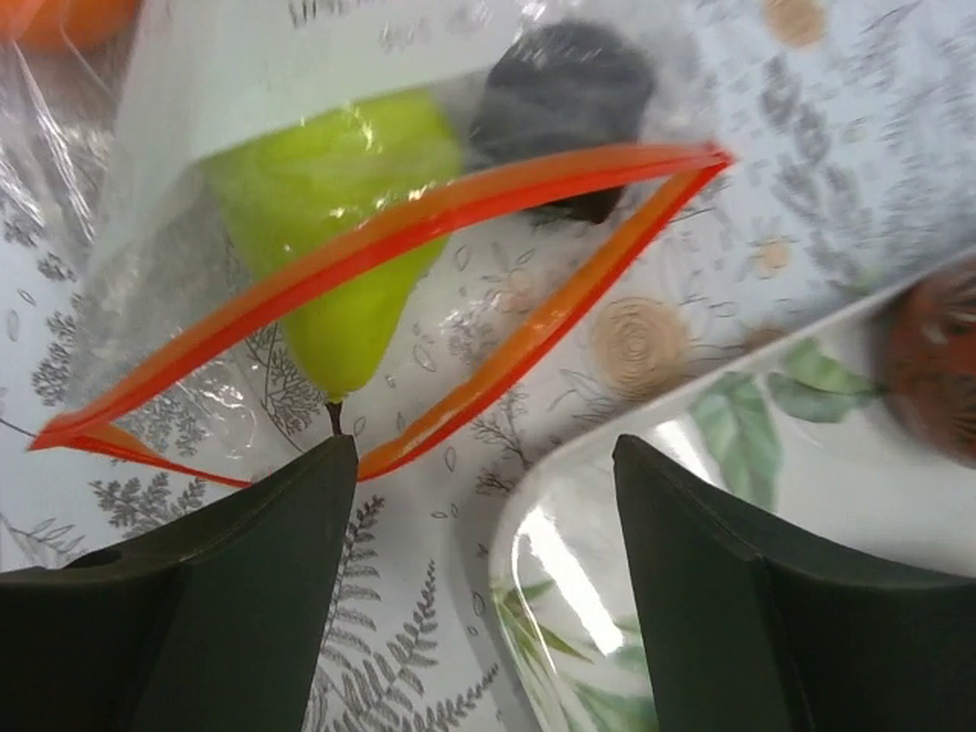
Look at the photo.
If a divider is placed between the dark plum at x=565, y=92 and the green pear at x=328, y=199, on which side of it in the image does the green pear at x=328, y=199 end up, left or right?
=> left
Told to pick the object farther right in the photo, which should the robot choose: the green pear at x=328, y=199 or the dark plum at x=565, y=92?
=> the dark plum
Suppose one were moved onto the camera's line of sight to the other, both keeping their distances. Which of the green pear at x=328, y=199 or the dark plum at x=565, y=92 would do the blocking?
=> the green pear
